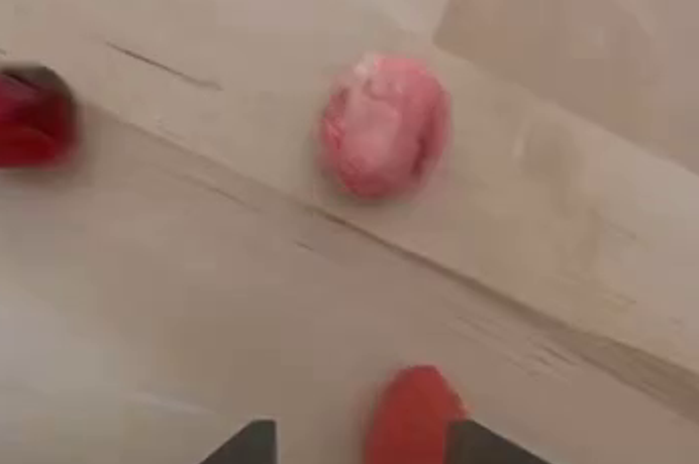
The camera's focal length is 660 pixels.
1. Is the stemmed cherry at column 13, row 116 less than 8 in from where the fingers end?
yes
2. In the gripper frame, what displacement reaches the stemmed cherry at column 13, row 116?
left: 2.7 in; up: 2.0 in; forward: 1.4 in
